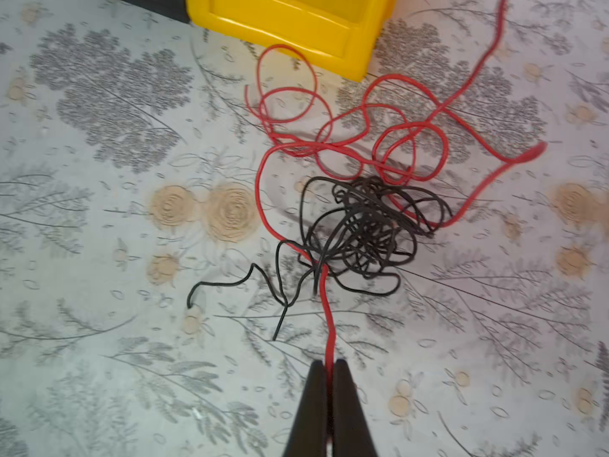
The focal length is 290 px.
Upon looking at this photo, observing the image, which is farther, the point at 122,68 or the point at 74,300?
the point at 122,68

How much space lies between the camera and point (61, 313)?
0.20m

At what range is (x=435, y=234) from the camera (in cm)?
18.9

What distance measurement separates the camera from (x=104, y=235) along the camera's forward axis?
0.666ft

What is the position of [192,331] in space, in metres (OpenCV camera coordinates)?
(-0.070, 0.060, 0.191)

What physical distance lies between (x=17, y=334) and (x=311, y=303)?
18.4 cm

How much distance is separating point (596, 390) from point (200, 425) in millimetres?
248

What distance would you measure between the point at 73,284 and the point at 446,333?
0.796 feet

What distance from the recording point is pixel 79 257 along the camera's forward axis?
0.20m

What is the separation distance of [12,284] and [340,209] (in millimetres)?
216

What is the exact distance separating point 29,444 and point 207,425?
0.337 feet

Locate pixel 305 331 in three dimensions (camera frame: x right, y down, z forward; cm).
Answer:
(0.2, 6.1, 18.6)

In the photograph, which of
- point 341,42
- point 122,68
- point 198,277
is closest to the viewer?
point 341,42

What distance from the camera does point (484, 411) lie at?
0.17m

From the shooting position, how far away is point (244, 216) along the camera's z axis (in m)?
0.20

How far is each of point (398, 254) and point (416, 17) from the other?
0.18 metres

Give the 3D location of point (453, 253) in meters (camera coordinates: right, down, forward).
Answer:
(0.102, 0.016, 0.187)

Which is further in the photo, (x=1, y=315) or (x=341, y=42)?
(x=1, y=315)

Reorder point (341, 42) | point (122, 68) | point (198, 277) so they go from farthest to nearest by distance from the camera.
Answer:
point (122, 68) > point (198, 277) > point (341, 42)

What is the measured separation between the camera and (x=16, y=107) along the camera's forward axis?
0.720 feet

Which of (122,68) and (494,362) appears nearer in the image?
(494,362)

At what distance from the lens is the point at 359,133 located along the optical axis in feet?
0.66

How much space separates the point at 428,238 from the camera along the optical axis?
189 millimetres
